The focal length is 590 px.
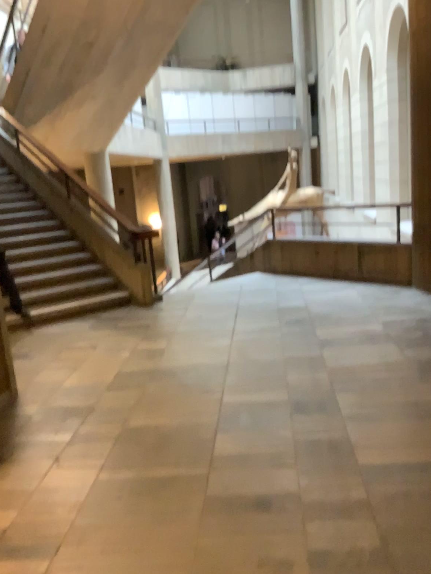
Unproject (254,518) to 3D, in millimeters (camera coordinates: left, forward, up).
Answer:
(-177, 2647, -1048)

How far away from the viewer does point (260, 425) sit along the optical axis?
3626mm

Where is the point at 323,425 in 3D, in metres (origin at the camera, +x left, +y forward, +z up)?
(-0.65, 3.55, -0.83)

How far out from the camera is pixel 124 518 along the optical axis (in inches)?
107

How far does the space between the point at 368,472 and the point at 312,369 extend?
1.63 m

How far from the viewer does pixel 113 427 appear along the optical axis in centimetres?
376

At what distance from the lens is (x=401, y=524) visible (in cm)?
251

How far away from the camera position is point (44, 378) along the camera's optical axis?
476cm

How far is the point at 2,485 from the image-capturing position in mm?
3113

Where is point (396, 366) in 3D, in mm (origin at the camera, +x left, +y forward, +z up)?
(-1342, 4422, -598)

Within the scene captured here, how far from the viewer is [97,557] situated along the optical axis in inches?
96.1

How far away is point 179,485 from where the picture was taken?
298 centimetres

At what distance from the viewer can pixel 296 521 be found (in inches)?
102
